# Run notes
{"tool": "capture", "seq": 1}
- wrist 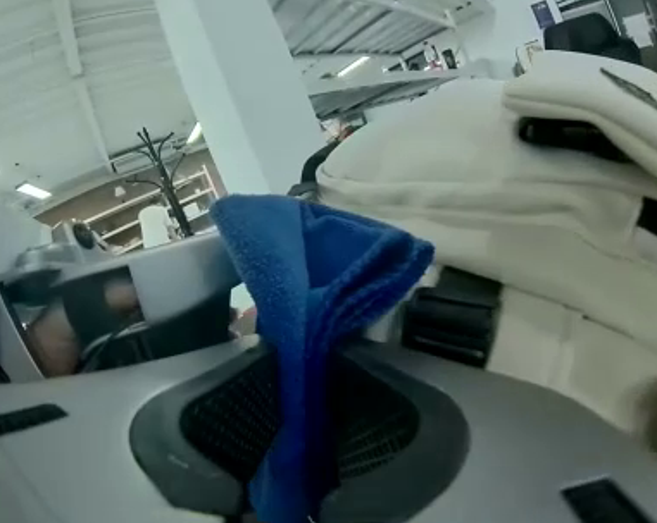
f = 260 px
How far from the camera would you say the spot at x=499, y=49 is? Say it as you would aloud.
Three hundred twenty-five centimetres

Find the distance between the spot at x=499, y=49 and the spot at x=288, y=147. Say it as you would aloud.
Five hundred forty-one centimetres

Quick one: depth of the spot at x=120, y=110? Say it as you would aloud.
Two hundred thirty-six centimetres

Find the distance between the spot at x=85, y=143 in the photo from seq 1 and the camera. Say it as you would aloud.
Two hundred fifty-nine centimetres

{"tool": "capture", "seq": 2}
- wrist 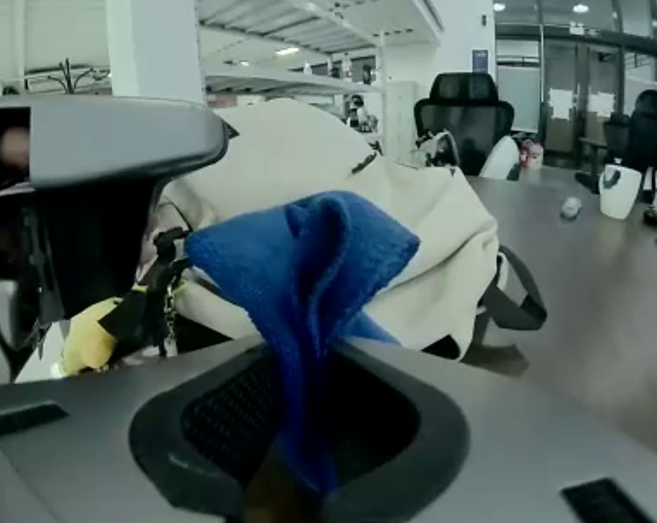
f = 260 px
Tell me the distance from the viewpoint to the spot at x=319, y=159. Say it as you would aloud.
Twenty-seven centimetres

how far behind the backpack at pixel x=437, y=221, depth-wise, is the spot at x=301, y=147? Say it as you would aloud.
Seven centimetres

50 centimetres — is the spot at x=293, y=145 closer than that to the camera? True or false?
True

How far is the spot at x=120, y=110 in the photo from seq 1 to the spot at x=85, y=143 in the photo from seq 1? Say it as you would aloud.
Ninety-three centimetres

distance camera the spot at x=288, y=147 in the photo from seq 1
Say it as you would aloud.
Fifty-five centimetres

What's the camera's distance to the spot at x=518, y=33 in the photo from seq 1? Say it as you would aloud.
Two hundred eighty-five centimetres

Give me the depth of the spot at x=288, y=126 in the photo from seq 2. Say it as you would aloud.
Twenty-eight centimetres

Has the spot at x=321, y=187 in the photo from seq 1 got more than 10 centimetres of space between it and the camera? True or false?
True

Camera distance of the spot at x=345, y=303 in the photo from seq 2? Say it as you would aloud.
Ten centimetres

